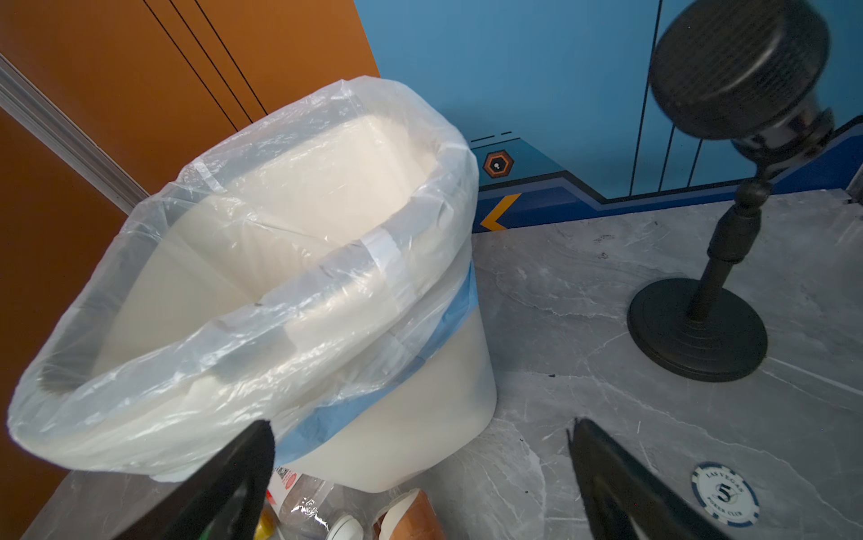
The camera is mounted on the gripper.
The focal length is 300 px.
From the fingertips, the distance to the black round-based stand at (700,327) comes to 0.366 m.
The distance from the fingertips to the poker chip at (725,495) is 0.319 m.
